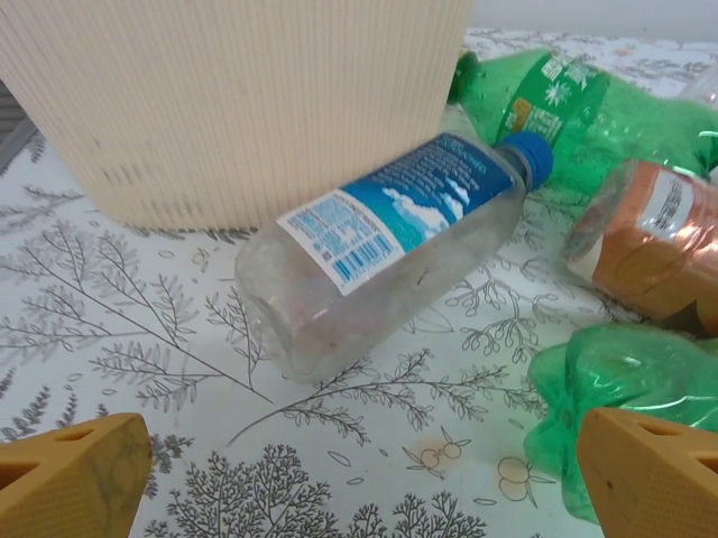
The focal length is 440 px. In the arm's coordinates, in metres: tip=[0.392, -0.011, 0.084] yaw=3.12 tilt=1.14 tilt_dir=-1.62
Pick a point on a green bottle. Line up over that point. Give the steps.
Green bottle: at (599, 122)
Spot straight below the gripper: (354, 509)
Error right in the image ≈ 0.120 m
Error up in the image ≈ 0.160 m
Image right, in the arm's axes = (cos(yaw), sin(yaw)) = (cos(3.12), sin(3.12)) = (-1.000, 0.022)
Image up, in the arm's axes = (-sin(yaw), cos(yaw)) = (-0.022, -1.000)
Move = error right × image right + error up × image up = 0.120 × (-1.000, 0.022) + 0.160 × (-0.022, -1.000) = (-0.124, -0.157) m
Goal = tip + move = (0.392, -0.011) + (-0.124, -0.157) = (0.268, -0.168) m
Distance to move = √((-0.124)² + (-0.157)²) = 0.200 m
Lined up before the move (within 0.02 m)? 0.200 ≥ 0.02, so no
